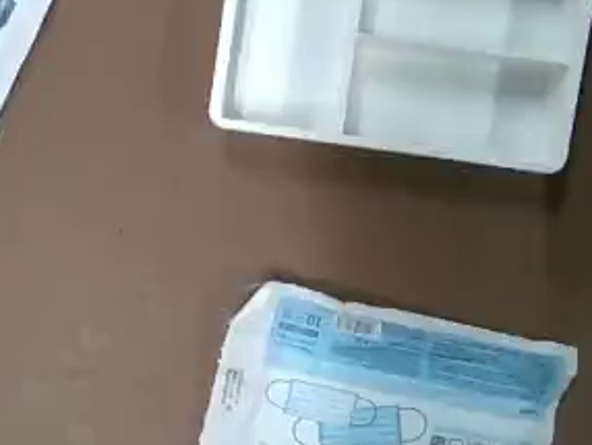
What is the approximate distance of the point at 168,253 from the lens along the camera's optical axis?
56.0cm

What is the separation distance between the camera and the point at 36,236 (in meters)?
0.55

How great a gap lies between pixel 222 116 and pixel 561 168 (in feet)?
0.78

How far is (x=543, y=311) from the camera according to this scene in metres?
0.58

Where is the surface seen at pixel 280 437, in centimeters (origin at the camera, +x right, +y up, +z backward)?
(-1.1, -15.1, -56.1)

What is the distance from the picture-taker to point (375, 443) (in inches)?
22.22

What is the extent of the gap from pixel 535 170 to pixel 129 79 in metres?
0.28

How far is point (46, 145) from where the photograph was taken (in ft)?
1.80

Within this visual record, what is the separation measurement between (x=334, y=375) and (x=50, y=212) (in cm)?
22.9

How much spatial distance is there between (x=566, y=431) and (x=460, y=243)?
0.15m

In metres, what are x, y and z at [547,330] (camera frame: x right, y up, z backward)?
(0.174, -0.076, -0.586)

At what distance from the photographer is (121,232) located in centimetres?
55.7

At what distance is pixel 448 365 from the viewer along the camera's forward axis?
568mm

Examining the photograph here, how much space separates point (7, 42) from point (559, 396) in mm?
457

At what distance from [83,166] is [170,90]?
0.266ft

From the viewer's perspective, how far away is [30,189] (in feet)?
1.80

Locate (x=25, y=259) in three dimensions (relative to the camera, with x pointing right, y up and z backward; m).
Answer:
(-0.192, -0.026, -0.552)

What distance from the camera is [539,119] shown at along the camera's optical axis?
1.893 feet
